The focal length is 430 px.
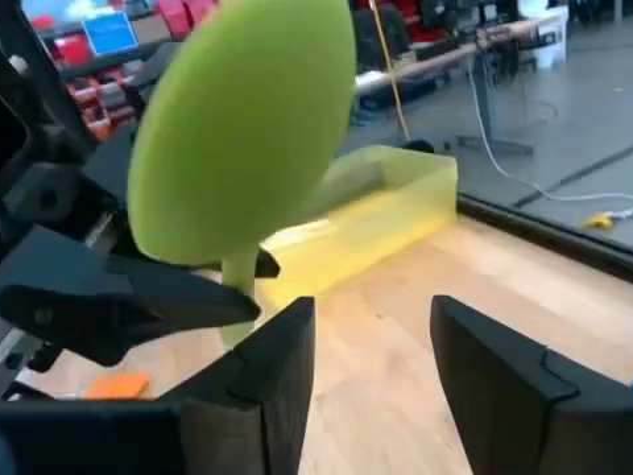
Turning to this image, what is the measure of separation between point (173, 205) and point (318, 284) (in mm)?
346

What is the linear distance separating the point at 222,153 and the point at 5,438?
5.9 centimetres

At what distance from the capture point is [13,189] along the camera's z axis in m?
0.163

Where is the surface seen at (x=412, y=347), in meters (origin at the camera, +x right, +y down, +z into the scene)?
(0.075, 0.086, 0.331)

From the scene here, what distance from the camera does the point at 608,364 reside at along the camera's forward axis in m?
0.266

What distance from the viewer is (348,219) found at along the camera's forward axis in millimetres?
429

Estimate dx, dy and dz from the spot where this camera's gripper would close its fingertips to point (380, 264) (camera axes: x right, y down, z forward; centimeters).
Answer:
(5.4, 1.0, 34.3)

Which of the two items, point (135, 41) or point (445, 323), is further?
point (135, 41)

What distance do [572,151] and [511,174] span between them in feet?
1.453

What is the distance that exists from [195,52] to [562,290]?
351 millimetres

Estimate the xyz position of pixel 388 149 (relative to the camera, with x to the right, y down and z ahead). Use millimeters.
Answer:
(99, -121, 584)

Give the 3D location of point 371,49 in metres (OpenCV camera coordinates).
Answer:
(0.324, -1.110, 2.504)

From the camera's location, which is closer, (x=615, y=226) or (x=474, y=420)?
(x=474, y=420)

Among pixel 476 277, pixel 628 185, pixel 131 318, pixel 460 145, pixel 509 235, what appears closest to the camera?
pixel 131 318

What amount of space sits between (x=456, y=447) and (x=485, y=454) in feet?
0.656

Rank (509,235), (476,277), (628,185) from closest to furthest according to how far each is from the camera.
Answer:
(476,277), (509,235), (628,185)

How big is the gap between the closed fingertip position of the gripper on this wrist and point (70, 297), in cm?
9.8

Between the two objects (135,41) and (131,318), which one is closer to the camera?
(131,318)

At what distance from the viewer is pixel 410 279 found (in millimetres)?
411

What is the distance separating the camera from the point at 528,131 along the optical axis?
10.154 feet

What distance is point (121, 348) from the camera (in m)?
0.166

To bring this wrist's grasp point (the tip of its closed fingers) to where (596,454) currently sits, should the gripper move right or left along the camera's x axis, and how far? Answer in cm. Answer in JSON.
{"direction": "right", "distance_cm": 1.9}

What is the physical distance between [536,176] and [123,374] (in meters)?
2.545

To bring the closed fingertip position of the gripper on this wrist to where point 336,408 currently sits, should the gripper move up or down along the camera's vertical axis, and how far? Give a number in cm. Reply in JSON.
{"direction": "down", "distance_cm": 10.2}

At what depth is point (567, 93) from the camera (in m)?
3.635

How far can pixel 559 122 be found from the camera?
3.073 metres

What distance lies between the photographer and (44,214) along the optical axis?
16.1 centimetres
